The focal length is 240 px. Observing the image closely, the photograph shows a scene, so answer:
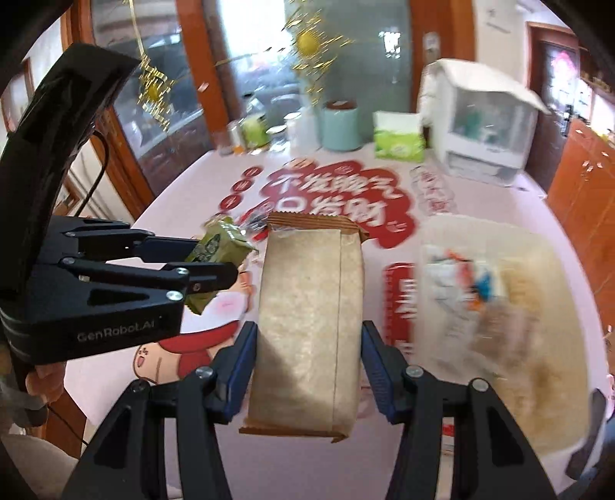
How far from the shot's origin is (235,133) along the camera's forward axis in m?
0.611

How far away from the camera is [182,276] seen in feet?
0.326

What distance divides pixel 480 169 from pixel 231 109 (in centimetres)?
77.1

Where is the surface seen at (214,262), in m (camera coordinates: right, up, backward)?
(-0.056, 0.001, -0.133)

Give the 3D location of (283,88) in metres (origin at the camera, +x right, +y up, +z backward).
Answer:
(-0.076, 0.532, -0.562)

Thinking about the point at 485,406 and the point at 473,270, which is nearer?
the point at 485,406

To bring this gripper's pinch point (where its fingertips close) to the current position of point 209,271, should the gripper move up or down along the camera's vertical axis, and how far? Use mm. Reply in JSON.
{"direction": "up", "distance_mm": 33}

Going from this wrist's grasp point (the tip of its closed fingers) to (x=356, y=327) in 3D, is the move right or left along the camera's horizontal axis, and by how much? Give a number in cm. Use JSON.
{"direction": "right", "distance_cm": 2.1}

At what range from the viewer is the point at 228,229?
0.494 ft

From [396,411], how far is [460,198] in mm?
508

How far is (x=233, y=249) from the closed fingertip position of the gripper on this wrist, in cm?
6.8

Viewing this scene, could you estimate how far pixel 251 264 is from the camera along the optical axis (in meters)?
0.364

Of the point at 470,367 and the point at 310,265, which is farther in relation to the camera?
the point at 470,367

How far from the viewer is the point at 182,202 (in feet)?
1.736

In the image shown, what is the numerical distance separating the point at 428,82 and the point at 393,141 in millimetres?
203

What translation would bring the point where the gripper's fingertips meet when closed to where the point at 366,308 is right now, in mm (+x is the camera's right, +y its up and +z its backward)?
(74, -20, -163)

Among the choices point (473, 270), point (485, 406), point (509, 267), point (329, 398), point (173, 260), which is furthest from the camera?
point (509, 267)

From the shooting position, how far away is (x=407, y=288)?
0.991 ft

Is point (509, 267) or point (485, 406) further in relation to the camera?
point (509, 267)

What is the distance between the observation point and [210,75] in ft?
1.699

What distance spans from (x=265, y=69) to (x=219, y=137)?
0.270 metres

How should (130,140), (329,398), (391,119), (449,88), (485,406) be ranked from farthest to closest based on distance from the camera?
(130,140) → (391,119) → (449,88) → (329,398) → (485,406)

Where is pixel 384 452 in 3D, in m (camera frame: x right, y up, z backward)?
(0.079, -0.196, -0.177)

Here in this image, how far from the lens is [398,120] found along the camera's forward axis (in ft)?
1.651

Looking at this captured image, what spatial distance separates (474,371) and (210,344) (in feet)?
1.078

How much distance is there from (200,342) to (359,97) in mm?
718

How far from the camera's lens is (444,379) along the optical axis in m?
0.213
